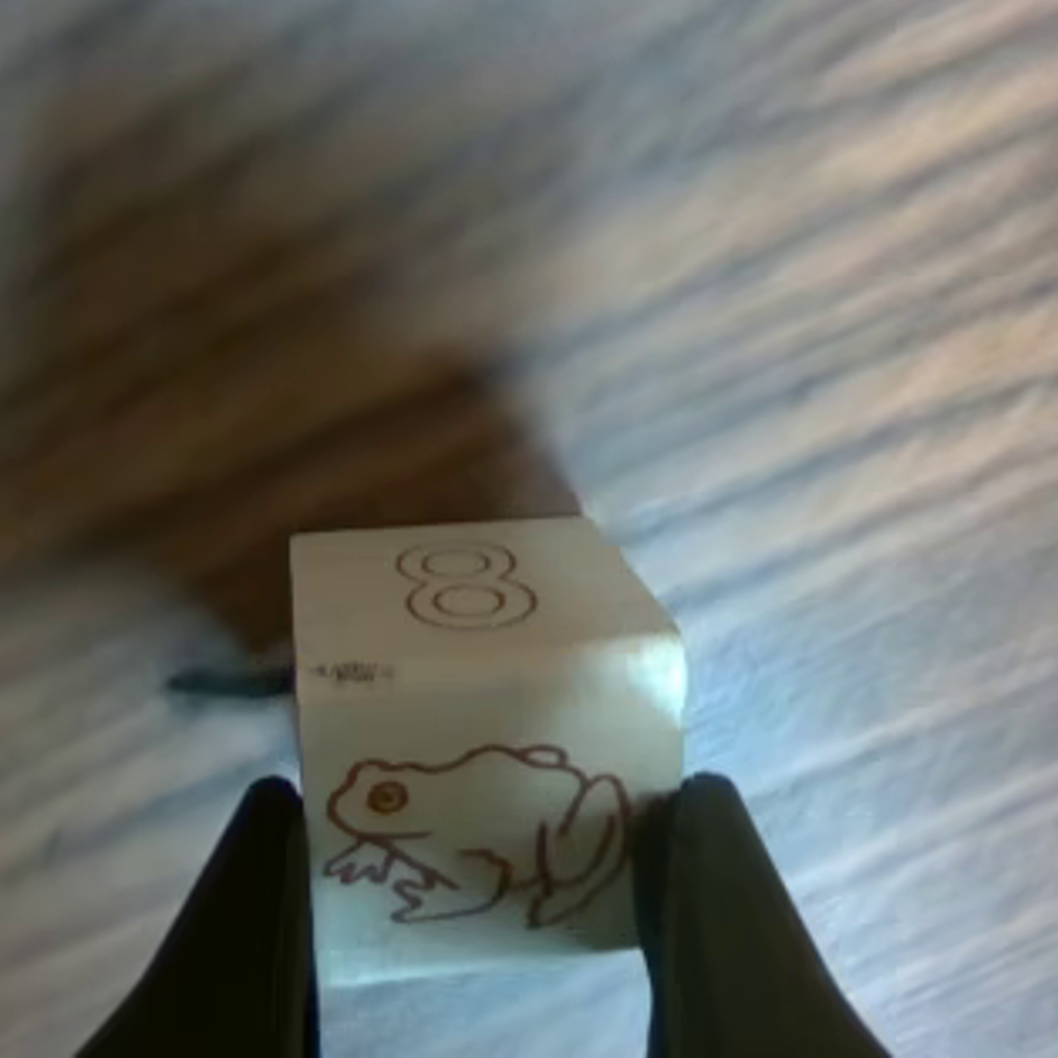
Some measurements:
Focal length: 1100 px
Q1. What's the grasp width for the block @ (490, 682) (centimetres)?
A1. approx. 3.1 cm

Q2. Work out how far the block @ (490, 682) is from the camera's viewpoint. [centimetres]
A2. approx. 8.7 cm

